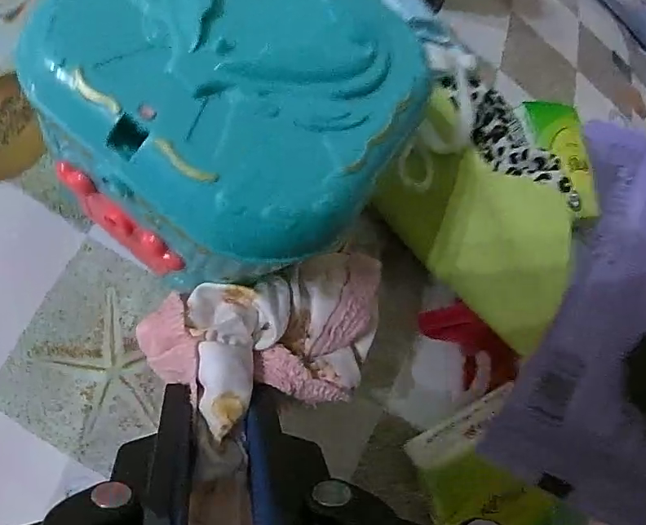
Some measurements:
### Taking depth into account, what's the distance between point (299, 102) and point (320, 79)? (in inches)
0.3 in

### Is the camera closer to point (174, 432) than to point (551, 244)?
yes

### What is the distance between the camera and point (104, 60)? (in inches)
3.2 in

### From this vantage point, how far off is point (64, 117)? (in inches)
3.3 in

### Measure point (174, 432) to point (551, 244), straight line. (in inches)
5.4 in

